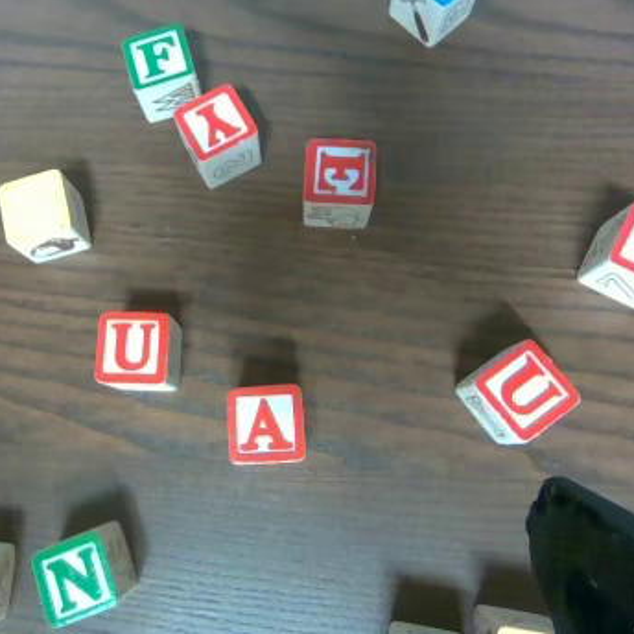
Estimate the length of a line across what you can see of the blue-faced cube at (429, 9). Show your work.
Physical size ≈ 4.0 cm
Opposite edges: (389, 9), (472, 9)
Size in pixels = 472 - 389 = 83 px
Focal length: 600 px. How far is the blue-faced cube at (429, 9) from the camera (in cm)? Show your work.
Distance = focal length × physical size / size in pixels = 600 × 4.0 / 83 = 28.9 cm
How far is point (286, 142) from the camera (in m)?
0.299
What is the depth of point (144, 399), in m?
0.276
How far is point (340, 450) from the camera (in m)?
0.262
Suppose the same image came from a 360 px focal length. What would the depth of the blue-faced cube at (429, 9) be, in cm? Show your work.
Distance = focal length × physical size / size in pixels = 360 × 4.0 / 83 = 17.3 cm
